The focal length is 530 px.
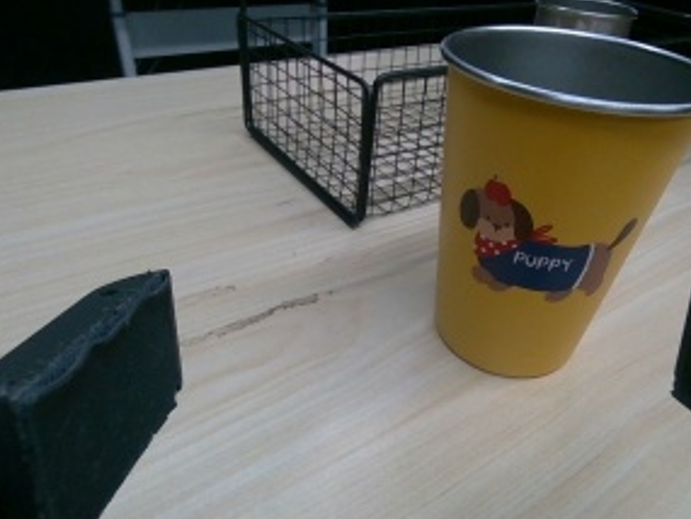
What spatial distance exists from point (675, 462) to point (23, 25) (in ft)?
7.065

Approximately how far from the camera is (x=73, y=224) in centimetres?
27.7

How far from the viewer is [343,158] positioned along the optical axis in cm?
35.1

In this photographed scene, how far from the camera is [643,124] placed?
128 mm

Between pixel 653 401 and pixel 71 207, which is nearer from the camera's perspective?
pixel 653 401

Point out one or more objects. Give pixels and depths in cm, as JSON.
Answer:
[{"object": "cup", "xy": [563, 202], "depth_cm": 14.6}]

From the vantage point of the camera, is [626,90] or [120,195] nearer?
[626,90]

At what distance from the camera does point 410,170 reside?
0.341 m

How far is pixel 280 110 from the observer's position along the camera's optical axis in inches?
16.19

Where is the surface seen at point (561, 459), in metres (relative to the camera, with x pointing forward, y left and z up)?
(0.173, -0.073, -0.068)

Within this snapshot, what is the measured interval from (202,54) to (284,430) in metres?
2.263

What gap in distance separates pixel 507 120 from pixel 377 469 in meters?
0.115

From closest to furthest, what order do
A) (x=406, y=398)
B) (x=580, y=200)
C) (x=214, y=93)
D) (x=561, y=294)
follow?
(x=580, y=200), (x=561, y=294), (x=406, y=398), (x=214, y=93)

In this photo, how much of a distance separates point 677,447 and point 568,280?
76 millimetres

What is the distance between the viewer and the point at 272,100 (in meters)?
0.437

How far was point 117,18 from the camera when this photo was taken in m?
1.787

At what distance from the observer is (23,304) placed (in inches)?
9.00

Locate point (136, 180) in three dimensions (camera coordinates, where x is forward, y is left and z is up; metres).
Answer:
(0.317, 0.122, 0.046)
